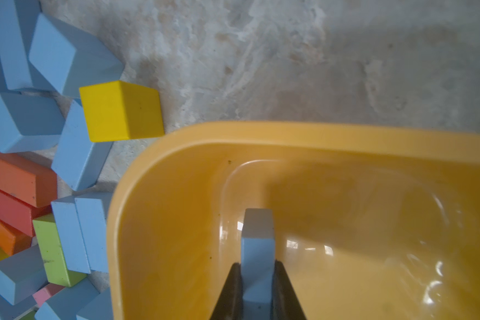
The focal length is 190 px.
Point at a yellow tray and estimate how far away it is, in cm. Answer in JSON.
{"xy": [400, 213], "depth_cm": 10.0}
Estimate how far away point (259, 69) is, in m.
0.11
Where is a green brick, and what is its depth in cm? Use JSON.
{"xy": [62, 276], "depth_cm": 17.2}
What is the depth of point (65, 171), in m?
0.14
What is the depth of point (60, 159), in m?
0.14
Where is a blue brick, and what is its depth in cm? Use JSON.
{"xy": [64, 206], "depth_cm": 15.3}
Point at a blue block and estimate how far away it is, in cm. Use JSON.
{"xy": [80, 156], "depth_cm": 13.7}
